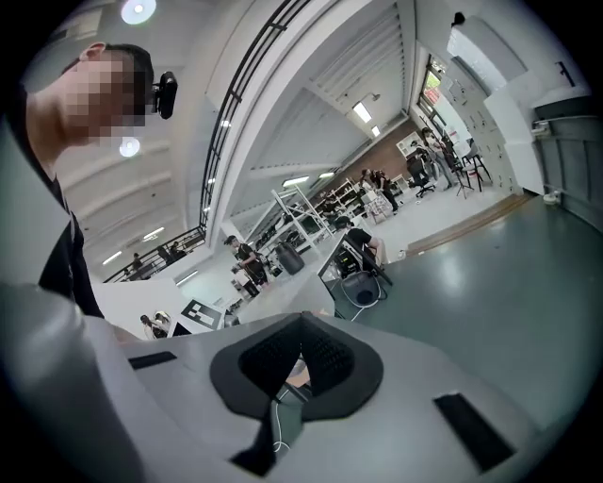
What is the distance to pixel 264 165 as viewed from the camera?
2.87 metres

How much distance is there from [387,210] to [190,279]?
7701 millimetres

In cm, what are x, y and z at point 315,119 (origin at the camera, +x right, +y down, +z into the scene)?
(25.0, -248.8, 231.5)

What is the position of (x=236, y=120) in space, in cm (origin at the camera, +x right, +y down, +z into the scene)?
(-92.7, -172.0, 151.0)

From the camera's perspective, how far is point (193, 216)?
612.9 cm

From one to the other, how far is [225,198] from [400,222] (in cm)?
397.3

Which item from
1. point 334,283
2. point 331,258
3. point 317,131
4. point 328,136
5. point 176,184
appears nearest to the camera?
point 331,258

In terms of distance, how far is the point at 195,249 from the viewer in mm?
4660

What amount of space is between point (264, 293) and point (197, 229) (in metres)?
6.08

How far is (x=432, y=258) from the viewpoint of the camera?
3.435ft

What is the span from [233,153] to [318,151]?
2.73m

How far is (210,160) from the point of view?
2800 mm

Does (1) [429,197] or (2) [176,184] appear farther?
(2) [176,184]

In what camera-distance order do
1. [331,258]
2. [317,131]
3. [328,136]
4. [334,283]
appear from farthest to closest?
[328,136] → [317,131] → [334,283] → [331,258]

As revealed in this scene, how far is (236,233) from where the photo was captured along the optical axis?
11.478 feet

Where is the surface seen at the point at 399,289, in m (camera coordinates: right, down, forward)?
(0.836, 0.393, 1.071)

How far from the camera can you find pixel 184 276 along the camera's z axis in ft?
15.05

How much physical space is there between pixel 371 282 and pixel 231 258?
21.653 feet

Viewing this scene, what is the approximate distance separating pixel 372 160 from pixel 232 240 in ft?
18.87

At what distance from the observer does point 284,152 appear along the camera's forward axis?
285.0 cm

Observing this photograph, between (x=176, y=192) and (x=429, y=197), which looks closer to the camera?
(x=429, y=197)

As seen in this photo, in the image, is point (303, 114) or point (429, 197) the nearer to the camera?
point (303, 114)

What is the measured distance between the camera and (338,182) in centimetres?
610.6
